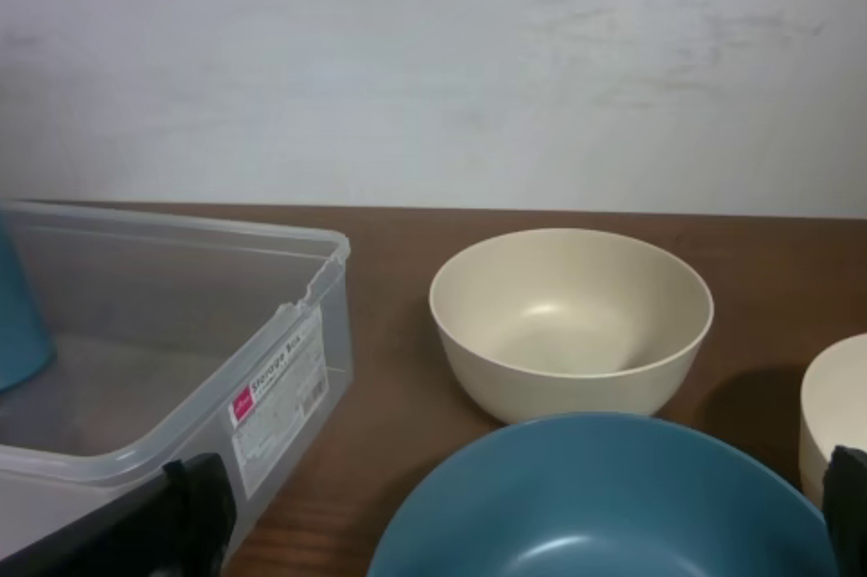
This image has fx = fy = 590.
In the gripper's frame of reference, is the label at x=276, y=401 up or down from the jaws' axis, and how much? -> 98 mm down
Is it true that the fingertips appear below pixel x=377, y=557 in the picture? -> no
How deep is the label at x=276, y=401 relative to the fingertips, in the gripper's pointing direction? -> 150 mm
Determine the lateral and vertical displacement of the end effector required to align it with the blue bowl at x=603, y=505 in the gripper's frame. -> 40 mm right; 135 mm down
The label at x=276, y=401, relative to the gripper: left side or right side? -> left
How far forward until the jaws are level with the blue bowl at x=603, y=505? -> 124 mm
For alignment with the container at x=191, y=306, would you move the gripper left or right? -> left
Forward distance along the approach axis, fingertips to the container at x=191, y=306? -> 261 mm
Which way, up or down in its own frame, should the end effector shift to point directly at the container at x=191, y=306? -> down
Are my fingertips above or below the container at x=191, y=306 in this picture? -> below
